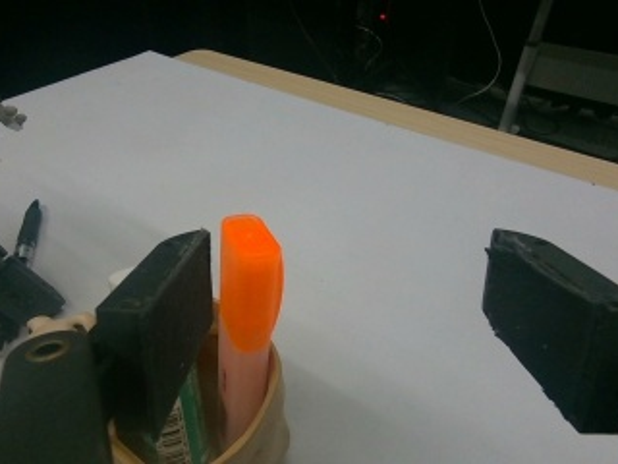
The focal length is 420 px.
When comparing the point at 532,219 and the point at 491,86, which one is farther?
the point at 491,86

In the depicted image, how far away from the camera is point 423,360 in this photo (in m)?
0.236

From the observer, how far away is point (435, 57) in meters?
1.500

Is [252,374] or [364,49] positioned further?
[364,49]

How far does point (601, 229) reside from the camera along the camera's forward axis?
318mm

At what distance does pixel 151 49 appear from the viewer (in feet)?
4.573

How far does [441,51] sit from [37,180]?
1.431 meters

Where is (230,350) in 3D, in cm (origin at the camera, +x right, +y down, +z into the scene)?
(-2.7, 4.1, 14.3)

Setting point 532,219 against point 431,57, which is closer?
point 532,219

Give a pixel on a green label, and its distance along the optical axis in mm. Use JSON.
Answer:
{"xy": [186, 426], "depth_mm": 159}

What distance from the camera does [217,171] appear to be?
38.0 centimetres

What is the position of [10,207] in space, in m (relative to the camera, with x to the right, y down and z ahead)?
(-0.245, -0.020, 0.342)

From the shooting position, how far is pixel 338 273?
286 millimetres

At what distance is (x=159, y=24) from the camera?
4.450 ft

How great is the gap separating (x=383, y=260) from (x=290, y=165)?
14.0cm

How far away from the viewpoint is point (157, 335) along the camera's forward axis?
7.2 cm

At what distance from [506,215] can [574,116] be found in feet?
5.343

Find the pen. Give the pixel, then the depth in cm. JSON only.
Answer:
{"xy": [26, 232], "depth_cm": 30.6}

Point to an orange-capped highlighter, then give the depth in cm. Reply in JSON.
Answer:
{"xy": [250, 281], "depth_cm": 12.5}

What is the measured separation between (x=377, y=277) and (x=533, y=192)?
0.564 ft
